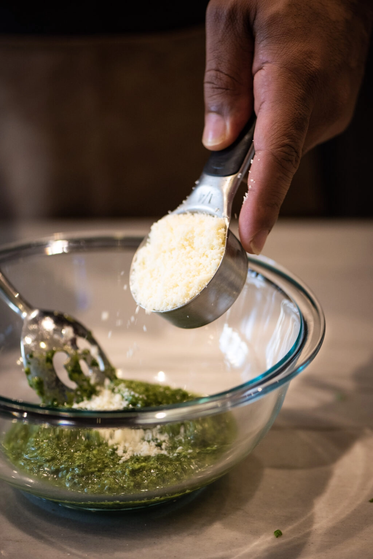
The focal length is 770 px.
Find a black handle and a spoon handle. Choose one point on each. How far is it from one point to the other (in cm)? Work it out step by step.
Black handle: at (231, 153), depth ≈ 37.6 cm
Spoon handle: at (222, 176), depth ≈ 37.0 cm
Difference in the image plane ≈ 1.3 cm
Depth difference = 37.6 − 37.0 = 0.6 cm
Distance = √(difference in the image plane² + depth difference²) = √(1.3² + 0.6²) = 1.4 cm
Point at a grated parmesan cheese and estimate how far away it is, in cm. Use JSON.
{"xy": [177, 260], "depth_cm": 36.5}
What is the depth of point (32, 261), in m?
0.438
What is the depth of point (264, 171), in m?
0.347
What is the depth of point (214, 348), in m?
0.435
